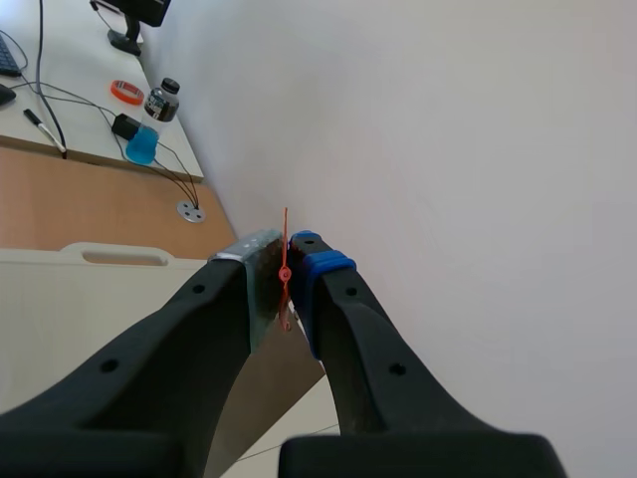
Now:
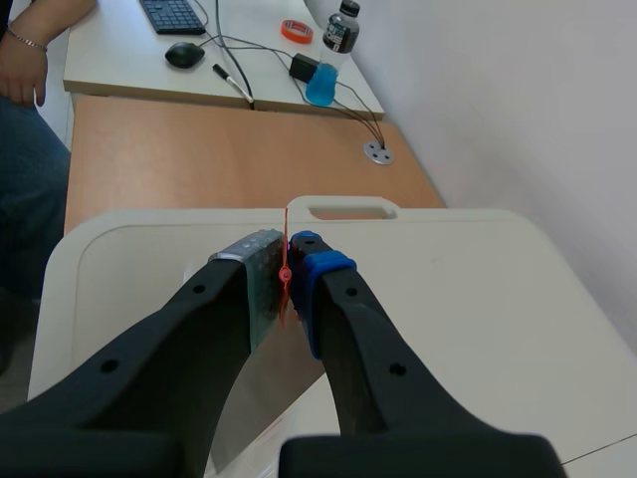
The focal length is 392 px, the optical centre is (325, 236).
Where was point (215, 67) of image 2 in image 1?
[26, 112]
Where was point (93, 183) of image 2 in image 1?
out of view
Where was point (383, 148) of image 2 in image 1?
[196, 208]
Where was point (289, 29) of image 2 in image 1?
[119, 89]
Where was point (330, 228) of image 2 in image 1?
[100, 270]
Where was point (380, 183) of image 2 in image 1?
[188, 239]
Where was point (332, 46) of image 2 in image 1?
[152, 114]
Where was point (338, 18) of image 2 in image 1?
[160, 92]
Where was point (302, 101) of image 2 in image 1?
[120, 157]
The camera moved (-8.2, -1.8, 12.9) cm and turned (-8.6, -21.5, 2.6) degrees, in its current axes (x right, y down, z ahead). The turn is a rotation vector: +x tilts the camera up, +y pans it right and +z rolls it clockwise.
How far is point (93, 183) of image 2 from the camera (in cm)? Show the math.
In image 1: out of view, so can't triangulate
Estimated depth: about 59.9 cm
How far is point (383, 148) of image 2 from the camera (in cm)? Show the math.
In image 1: (196, 208)
Lens distortion: small
Without the rotation = (196, 208) rotated by (8.6, 21.5, -2.6) degrees = (344, 153)
Shift in x = 344 - 383 = -39 px
Pixels from centre = 344 - 325 = 19 px
Depth = (focal length * move right - pixels from centre * move ahead) / shift = (392 * (-8.2) - 19 * 12.9) / (-39) = (-3214.4 - 245.1) / (-39) = -3459.5 / (-39) = 88.7 cm
